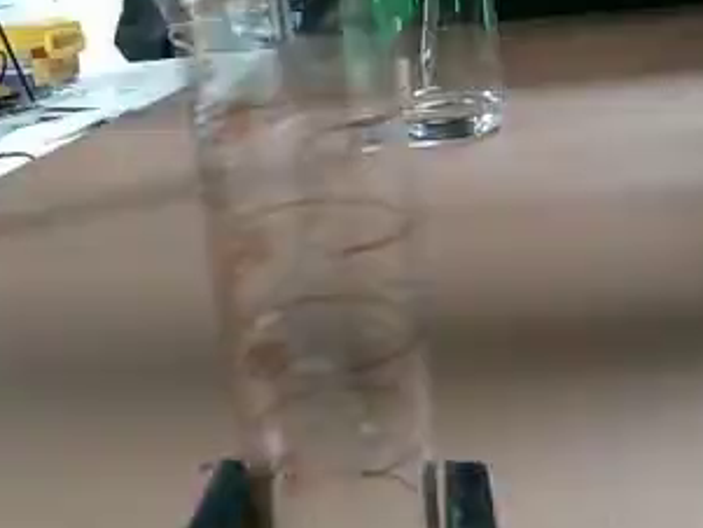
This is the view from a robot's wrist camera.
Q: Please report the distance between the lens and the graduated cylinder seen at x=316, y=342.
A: About 13.5 cm.
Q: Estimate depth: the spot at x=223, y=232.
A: About 13.5 cm.
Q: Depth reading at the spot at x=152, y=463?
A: About 27.3 cm.
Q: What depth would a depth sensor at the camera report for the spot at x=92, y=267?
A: About 46.6 cm.
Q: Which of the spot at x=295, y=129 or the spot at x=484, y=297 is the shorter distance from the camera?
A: The spot at x=295, y=129.
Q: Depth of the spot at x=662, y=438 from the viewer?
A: About 24.9 cm.
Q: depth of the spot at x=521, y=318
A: About 33.8 cm.
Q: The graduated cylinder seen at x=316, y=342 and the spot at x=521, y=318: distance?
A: About 21.5 cm.
